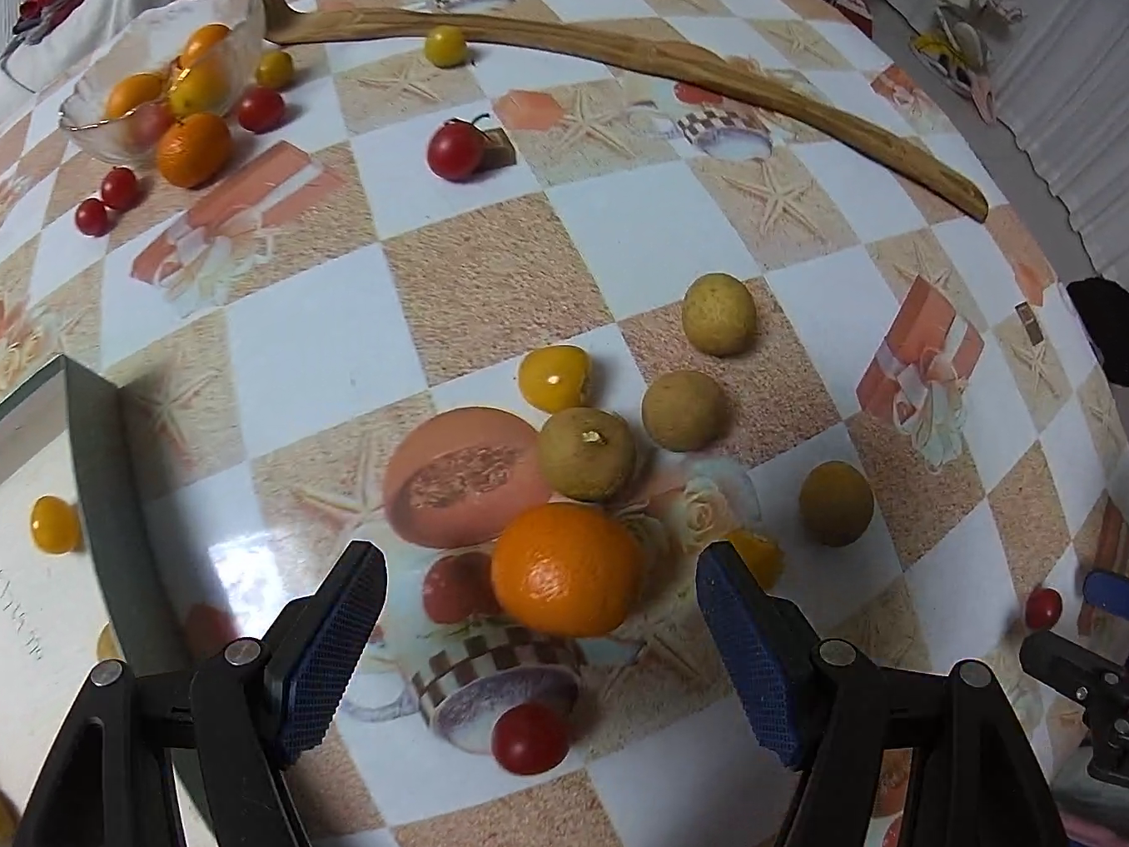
Raising the minimum range of a depth filter until one of the orange seen at <567, 569> or the long curved wooden stick seen at <619, 52> is dropped, which goes first? the orange
Flicking between left and right images of a stereo camera here, which would appear to jump less: the long curved wooden stick seen at <619, 52> or the red cherry tomato seen at <529, 737>? the long curved wooden stick
